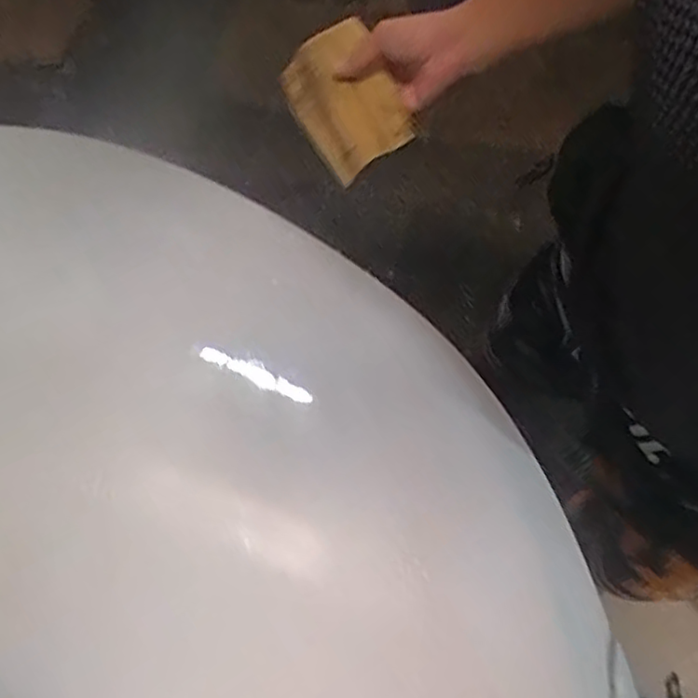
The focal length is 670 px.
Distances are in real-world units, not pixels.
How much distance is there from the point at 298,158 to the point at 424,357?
1161mm

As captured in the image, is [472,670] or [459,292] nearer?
[472,670]

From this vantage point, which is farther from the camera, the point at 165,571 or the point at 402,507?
the point at 402,507

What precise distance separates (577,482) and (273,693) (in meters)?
0.40

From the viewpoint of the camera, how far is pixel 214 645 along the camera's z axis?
0.53 meters

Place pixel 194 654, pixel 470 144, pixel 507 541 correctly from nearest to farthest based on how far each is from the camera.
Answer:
pixel 194 654, pixel 507 541, pixel 470 144

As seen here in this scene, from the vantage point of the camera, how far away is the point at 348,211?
1.48 meters

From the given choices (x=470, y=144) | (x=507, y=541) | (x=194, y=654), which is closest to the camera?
(x=194, y=654)

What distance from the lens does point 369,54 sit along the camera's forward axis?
62.4 cm

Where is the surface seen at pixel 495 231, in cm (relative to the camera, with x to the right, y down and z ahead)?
(33.8, -27.2, 155.5)

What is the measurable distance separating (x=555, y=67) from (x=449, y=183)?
1.141ft

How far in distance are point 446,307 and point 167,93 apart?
825 millimetres

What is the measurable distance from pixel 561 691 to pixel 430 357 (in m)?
0.29

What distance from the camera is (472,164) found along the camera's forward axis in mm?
1528

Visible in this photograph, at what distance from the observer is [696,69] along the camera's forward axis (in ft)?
0.94

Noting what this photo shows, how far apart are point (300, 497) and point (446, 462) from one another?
0.14 metres

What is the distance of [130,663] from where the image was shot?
1.654 ft

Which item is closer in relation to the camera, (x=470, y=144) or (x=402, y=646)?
(x=402, y=646)

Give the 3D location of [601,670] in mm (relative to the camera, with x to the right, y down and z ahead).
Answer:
(189, 240, 510)

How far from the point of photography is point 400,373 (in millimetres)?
636

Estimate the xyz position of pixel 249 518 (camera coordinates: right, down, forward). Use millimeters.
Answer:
(-86, 146, 580)

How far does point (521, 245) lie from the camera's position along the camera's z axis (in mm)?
1560

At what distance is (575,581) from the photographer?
55.3 centimetres
